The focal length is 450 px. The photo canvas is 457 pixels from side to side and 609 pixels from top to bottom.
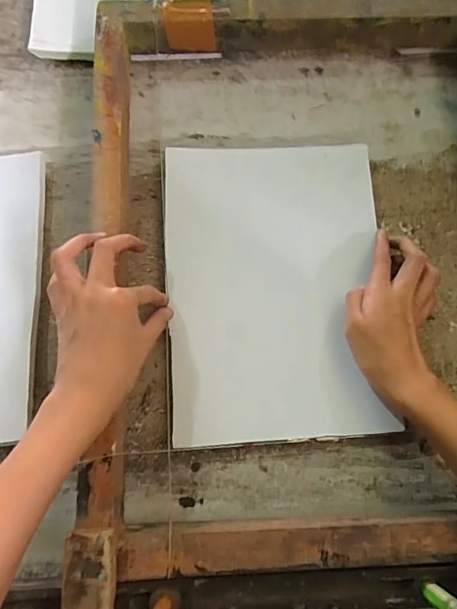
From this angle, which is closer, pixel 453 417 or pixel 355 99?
pixel 453 417

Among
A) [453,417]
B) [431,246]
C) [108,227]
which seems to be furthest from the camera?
[431,246]

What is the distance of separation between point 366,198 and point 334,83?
14.6cm

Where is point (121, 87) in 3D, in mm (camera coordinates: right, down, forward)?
(-99, -202, 418)

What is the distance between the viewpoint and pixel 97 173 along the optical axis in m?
0.39

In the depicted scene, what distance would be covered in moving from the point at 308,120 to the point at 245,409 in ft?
0.99

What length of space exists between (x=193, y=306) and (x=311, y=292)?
0.352 ft

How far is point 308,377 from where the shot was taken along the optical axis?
1.264 ft

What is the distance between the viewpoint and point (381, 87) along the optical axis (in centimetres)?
47.8

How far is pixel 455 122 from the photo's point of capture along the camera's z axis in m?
0.47

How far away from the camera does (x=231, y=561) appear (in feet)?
1.02

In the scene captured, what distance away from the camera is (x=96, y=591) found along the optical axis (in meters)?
0.29

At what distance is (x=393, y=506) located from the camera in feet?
1.21

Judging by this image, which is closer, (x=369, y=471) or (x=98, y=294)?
(x=98, y=294)

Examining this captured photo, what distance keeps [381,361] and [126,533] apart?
22.7cm

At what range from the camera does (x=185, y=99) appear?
1.550 feet

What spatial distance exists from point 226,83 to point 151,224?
0.18m

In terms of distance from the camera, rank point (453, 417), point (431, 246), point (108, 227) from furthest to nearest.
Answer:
point (431, 246), point (108, 227), point (453, 417)

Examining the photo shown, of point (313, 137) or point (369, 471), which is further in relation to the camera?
point (313, 137)

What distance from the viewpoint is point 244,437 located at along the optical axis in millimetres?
370

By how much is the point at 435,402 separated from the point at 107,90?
38.5cm

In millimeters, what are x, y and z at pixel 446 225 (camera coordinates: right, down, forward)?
(213, -77, 438)

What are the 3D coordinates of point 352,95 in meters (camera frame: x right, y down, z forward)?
(0.131, -0.221, 0.475)
